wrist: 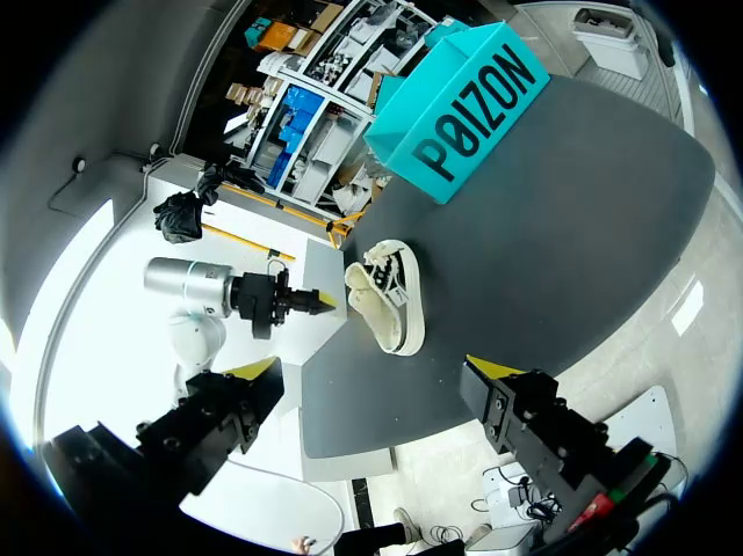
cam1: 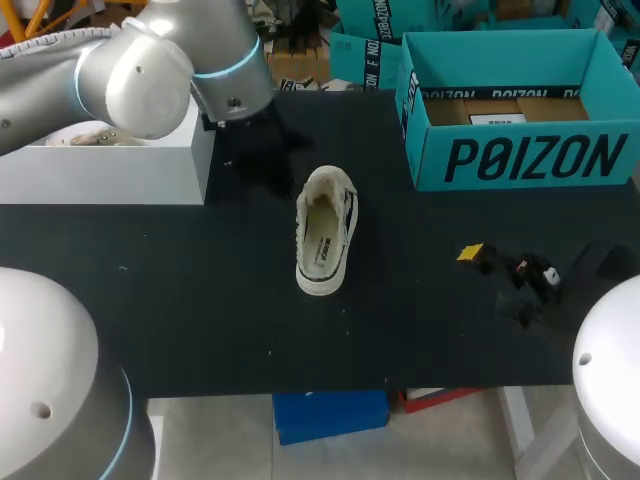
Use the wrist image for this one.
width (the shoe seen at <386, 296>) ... 13.2 centimeters.
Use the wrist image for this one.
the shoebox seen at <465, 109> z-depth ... 32.9 centimeters.
